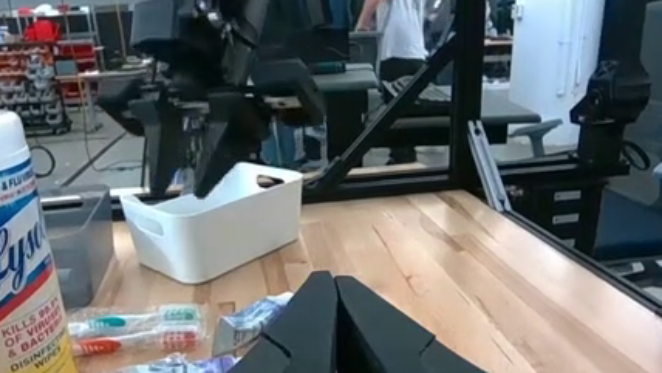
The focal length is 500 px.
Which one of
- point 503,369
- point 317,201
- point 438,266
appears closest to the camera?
point 503,369

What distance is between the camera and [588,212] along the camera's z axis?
0.866 metres

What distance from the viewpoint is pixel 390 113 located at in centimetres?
77.7

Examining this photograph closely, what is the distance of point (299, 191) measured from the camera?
23.69 inches

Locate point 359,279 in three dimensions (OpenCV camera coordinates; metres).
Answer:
(0.029, 0.098, 0.529)

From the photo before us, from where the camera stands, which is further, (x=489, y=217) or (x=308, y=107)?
(x=489, y=217)

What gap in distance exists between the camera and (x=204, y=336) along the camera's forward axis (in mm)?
428

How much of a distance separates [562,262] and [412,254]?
6.22 inches

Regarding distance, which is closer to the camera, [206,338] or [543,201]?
[206,338]

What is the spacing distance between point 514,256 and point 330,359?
0.544 metres

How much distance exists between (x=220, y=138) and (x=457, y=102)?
496 mm

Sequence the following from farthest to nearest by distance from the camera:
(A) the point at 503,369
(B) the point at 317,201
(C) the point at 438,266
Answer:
(B) the point at 317,201 > (C) the point at 438,266 > (A) the point at 503,369

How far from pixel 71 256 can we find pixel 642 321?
52.7 centimetres

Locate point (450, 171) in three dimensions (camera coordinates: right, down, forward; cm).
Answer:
(18.9, -2.4, 82.1)

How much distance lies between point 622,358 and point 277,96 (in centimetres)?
33.8

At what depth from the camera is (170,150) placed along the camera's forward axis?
38.9cm

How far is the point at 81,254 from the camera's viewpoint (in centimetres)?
47.1

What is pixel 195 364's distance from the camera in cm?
36.2

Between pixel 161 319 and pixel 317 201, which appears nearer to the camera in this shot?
pixel 161 319

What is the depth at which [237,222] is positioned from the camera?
53.8cm

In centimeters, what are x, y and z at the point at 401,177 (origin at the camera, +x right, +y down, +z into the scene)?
(11.0, -1.4, 81.9)

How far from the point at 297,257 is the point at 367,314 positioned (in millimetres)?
501

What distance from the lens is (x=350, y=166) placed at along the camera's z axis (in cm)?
77.3
